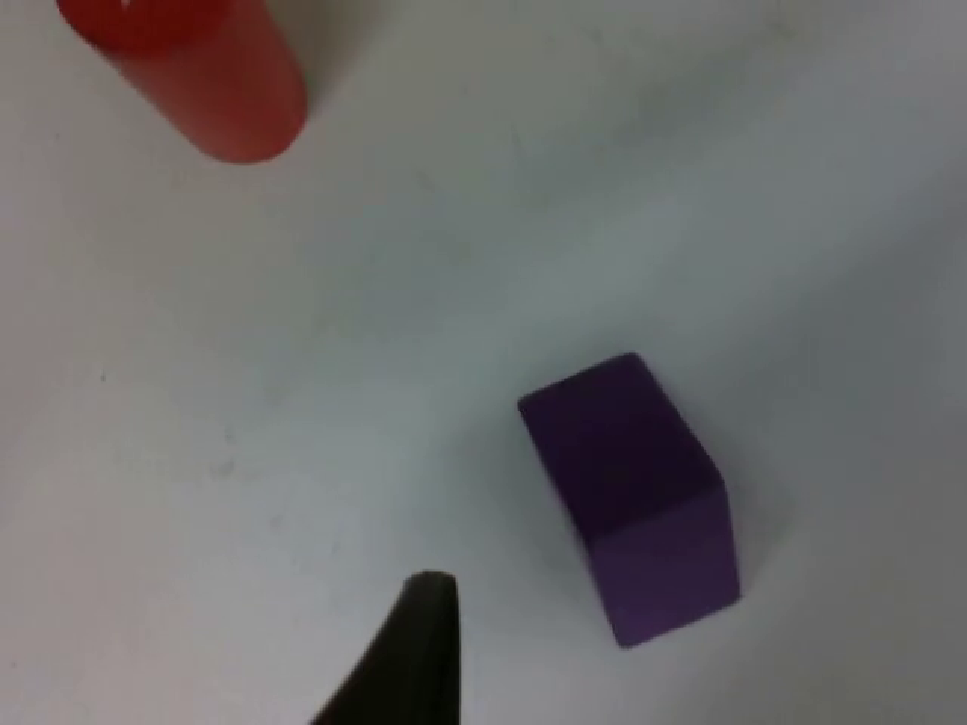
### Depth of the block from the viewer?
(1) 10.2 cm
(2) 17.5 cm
2

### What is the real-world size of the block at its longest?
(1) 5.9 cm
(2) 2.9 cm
1

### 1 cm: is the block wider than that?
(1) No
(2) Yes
2

